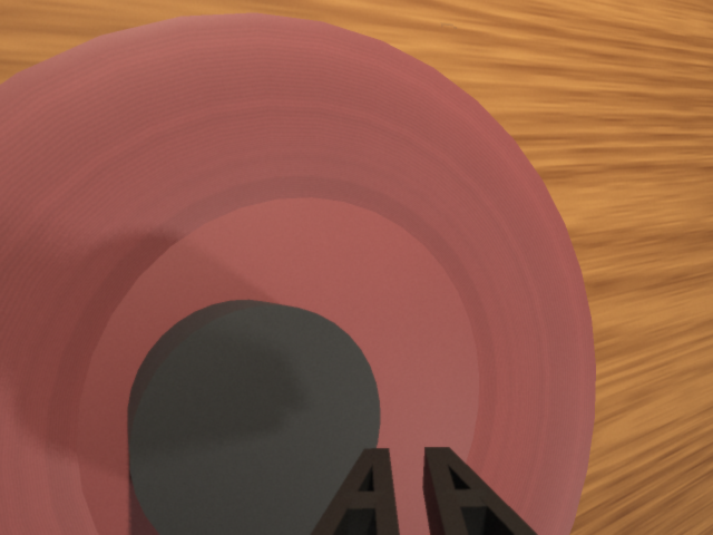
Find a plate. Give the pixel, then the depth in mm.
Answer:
(284,212), 127 mm

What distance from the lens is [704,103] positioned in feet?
0.745

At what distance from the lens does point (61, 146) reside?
0.316ft

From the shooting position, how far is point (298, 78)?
0.393ft

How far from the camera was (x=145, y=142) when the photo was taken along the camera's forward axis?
0.344 feet

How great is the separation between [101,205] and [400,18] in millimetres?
106

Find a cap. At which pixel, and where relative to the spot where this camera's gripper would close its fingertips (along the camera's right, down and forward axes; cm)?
(248, 420), offset (-3.2, -0.8, 0.5)

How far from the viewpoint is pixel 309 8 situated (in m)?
0.135

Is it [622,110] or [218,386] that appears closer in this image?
[218,386]

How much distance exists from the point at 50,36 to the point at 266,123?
0.051 metres

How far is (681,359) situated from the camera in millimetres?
215

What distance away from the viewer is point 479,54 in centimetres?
16.4

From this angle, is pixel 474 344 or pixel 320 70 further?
pixel 474 344

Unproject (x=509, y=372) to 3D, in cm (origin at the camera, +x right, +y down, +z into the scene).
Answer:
(5.1, 3.5, 15.7)

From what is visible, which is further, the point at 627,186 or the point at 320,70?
the point at 627,186

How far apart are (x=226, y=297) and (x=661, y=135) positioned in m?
0.204

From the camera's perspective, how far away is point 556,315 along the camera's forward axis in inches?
6.32

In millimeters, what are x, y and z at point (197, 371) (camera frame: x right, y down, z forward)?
(-31, 20, 92)
